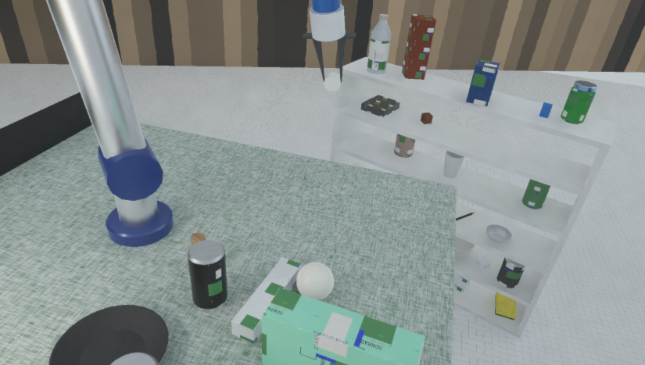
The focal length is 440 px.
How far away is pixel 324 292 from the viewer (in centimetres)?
84.1

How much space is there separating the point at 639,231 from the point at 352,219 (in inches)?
76.27

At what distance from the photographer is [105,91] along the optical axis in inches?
31.40

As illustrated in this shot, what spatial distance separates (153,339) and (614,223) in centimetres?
238.2

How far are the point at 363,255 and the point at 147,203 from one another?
48.8 centimetres

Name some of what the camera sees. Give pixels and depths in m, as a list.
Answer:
- box [262,298]: 0.823 m
- ball [315,280]: 0.834 m
- can [208,273]: 0.785 m
- cap [332,81]: 1.083 m

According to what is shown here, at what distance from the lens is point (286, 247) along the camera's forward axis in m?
1.004

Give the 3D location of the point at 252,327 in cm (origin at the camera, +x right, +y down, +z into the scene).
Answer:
(-12.1, 25.1, 76.6)

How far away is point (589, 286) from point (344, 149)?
121.0 centimetres

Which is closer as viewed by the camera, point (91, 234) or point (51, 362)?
point (51, 362)

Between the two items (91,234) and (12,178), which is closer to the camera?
(91,234)

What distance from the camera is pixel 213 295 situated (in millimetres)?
817

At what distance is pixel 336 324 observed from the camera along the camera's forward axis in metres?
0.627

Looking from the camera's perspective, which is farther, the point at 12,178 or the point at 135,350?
the point at 12,178

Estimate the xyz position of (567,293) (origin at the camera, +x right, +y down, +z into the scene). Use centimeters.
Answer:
(102.1, 46.4, 184.9)

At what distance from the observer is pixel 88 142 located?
4.399 feet

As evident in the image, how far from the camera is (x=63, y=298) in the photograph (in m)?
0.833

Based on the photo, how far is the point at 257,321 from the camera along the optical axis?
0.777m
